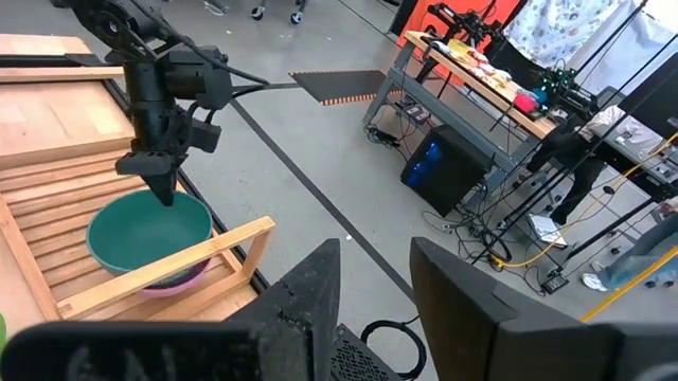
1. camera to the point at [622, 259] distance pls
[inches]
98.1 inches
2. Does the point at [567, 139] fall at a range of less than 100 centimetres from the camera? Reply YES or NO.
NO
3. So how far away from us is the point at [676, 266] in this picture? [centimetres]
289.3 centimetres
